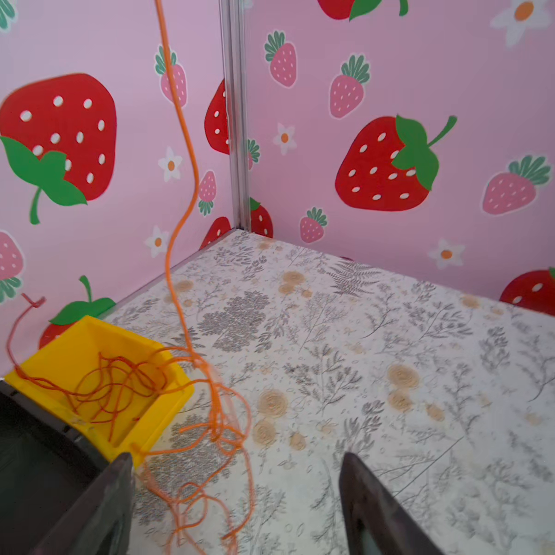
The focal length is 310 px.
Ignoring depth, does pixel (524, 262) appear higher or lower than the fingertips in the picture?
Higher

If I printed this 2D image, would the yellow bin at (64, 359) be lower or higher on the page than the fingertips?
Higher

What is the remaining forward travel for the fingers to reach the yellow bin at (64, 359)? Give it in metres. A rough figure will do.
Approx. 0.27 metres

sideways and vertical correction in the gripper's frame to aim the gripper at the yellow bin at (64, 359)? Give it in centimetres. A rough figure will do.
Left 23 centimetres, down 17 centimetres

